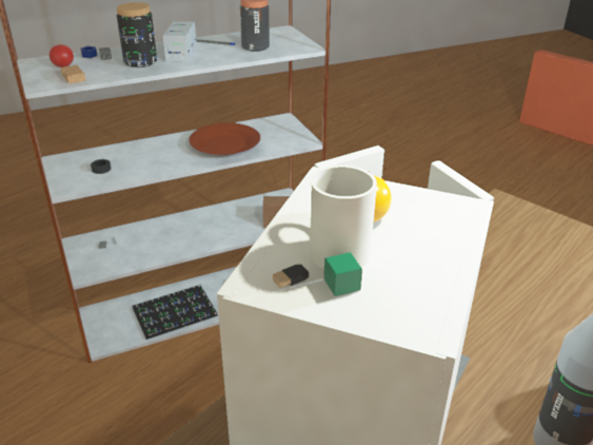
[request] Estimate the real-world distance between the mug seen at (x=340, y=214) and the bottle seen at (x=585, y=376).
[reply] That's roughly 0.402 m.
[request] Checking: how far is the spot at pixel (x=235, y=259) from my camera right now?
[reply] I'd say 2.399 m.
[request] Estimate the distance from the camera to the bottle seen at (x=585, y=376).
[reply] Approximately 0.785 m.
[request] Give me the direct distance from the spot at pixel (x=235, y=259) to the plug seen at (x=291, y=275).
[reply] Roughly 1.754 m.
[request] I want to know how far the block seen at (x=342, y=274) is from the camera.
[reply] 0.637 m.
[request] Assess if the spot at pixel (x=564, y=409) is at a larger distance from the camera than the mug seen at (x=340, y=214). Return a boolean.
[reply] true
[request] I'd like to know the distance between the block seen at (x=342, y=274) and the spot at pixel (x=420, y=301).
[reply] About 0.087 m, straight-line.
